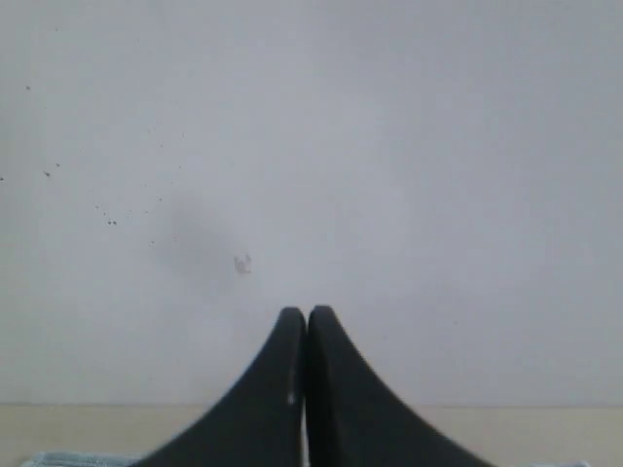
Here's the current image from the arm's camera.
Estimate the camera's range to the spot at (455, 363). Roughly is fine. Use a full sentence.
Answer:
From the viewpoint of this photo, the spot at (455, 363) is 68 cm away.
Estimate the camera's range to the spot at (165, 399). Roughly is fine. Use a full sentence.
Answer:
From the viewpoint of this photo, the spot at (165, 399) is 78 cm away.
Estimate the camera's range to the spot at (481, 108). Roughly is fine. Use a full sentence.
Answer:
From the viewpoint of this photo, the spot at (481, 108) is 61 cm away.
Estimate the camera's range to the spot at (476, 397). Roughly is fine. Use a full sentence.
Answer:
From the viewpoint of this photo, the spot at (476, 397) is 68 cm away.
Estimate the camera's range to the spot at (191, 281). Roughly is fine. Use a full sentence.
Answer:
From the viewpoint of this photo, the spot at (191, 281) is 73 cm away.
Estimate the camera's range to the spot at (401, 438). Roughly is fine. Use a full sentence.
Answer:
From the viewpoint of this photo, the spot at (401, 438) is 7 cm away.
